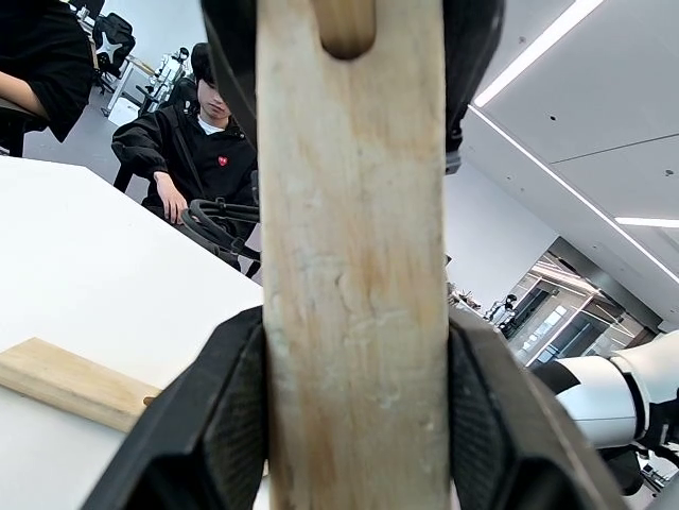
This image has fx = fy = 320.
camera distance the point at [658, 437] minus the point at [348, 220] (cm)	17.3
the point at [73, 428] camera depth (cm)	23.1
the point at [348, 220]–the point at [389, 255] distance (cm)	1.2
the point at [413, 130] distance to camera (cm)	6.8
